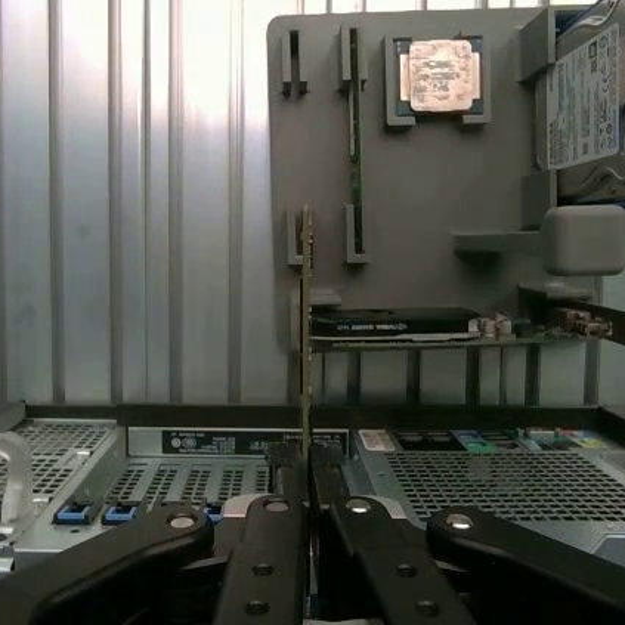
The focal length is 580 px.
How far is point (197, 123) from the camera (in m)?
0.376
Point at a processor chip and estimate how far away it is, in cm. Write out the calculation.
Location: (442, 64)
Edges: (444, 40), (444, 111)
Apparent size = 111 − 40 = 71 px
True size ≈ 4.3 cm
Distance from the camera = focal length × true size ÷ apparent size = 580 × 4.3 ÷ 71 = 35.1 cm
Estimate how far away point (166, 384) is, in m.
0.382
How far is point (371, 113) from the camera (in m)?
0.364
